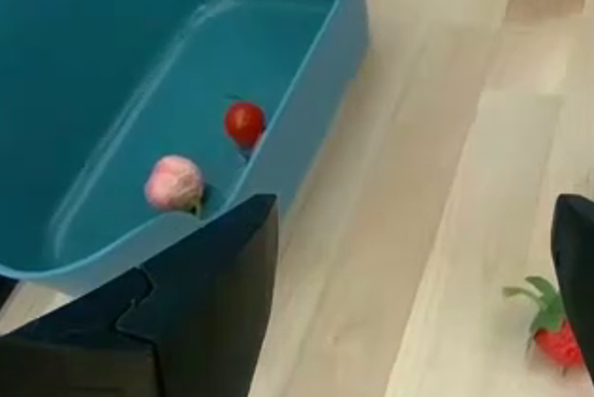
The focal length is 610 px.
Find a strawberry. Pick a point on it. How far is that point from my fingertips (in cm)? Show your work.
Where the fingertips would meet: pixel (417, 227), depth ≈ 11.0 cm
Strawberry: pixel (553, 339), depth ≈ 25.3 cm
Ahead = object depth - fingertip depth = 25.3 - 11.0 = 14.3 cm
Right of the fingertips ≈ 7.0 cm
Down from the fingertips ≈ 7.2 cm
Distance = √(ahead² + right² + down²) = √(14.3² + 7.0² + 7.2²) = 17.5 cm
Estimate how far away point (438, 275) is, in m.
0.308
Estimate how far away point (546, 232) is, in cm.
30.7
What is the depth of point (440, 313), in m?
0.296
